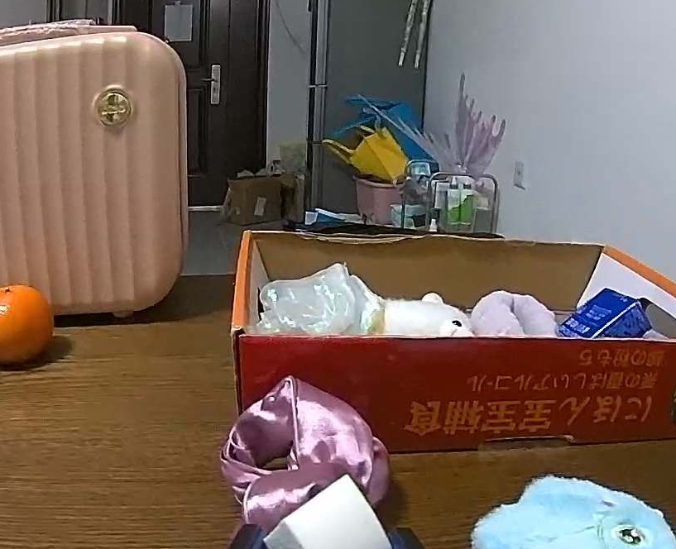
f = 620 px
Input: Work out whether the spot at [154, 108] or the spot at [486, 196] is the more distant one.
Output: The spot at [486, 196] is more distant.
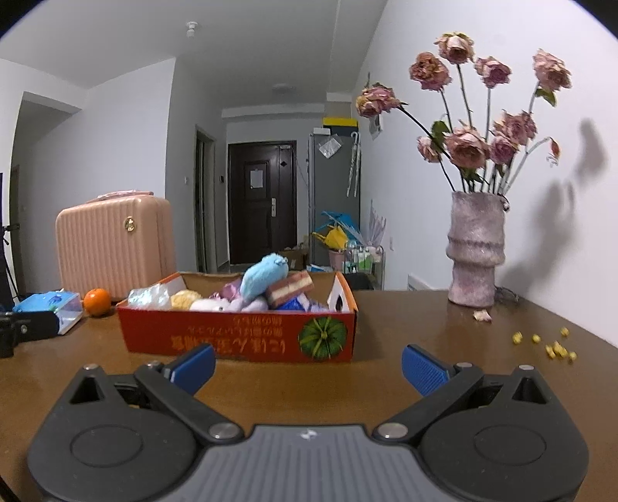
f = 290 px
Input: Work out whether the spot at [72, 230] or the spot at [252, 459] is the more distant one.
Output: The spot at [72, 230] is more distant.
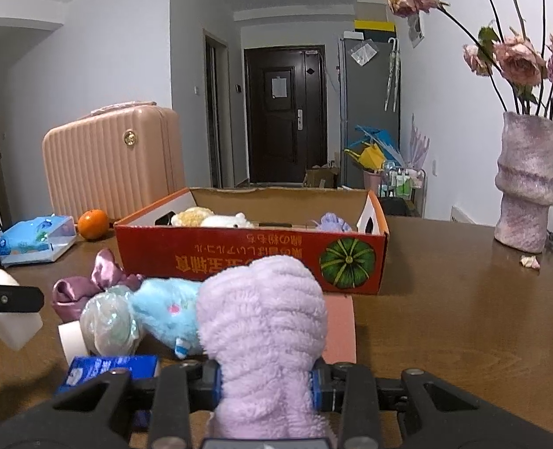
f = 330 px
Input: Work out whether the spot at [381, 78] or the spot at [9, 210] is the more distant one.
Output: The spot at [9, 210] is more distant.
